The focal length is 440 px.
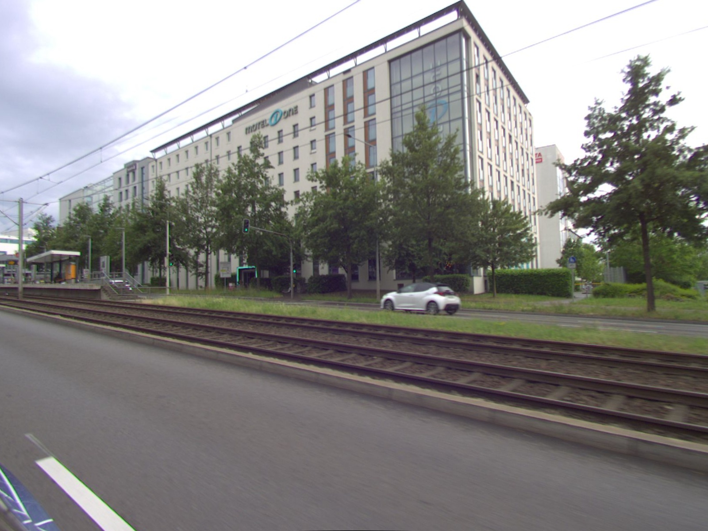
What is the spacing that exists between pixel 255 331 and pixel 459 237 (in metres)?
18.6

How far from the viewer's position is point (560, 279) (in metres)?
36.4

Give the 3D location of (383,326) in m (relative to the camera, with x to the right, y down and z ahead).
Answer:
(0.92, 1.85, 13.79)

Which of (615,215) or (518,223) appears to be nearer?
(615,215)

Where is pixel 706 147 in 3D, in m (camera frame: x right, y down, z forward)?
(15.85, -5.18, 19.69)

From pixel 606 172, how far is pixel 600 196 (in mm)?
1176

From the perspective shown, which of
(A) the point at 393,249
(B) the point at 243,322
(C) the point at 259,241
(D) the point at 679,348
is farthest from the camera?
(C) the point at 259,241

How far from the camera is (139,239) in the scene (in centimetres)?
5545

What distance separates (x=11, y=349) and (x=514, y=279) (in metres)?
36.4

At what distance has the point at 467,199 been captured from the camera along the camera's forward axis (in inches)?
1003

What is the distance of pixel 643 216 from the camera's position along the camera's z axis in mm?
20395

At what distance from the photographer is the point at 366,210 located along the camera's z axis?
32.5m

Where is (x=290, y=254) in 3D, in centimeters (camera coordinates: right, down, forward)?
(-623, -105, 4320)

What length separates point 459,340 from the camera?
36.4ft

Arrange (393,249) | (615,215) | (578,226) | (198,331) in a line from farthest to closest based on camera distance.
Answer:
(393,249) > (578,226) > (615,215) > (198,331)

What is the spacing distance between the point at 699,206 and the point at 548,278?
18976 millimetres

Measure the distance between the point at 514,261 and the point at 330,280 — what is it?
19746 mm

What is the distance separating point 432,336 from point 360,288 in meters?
34.4

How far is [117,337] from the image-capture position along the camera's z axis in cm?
1012

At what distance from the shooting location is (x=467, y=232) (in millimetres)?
28032

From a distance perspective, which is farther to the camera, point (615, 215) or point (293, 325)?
point (615, 215)

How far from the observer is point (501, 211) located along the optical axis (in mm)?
33436

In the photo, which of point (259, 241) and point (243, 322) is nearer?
point (243, 322)
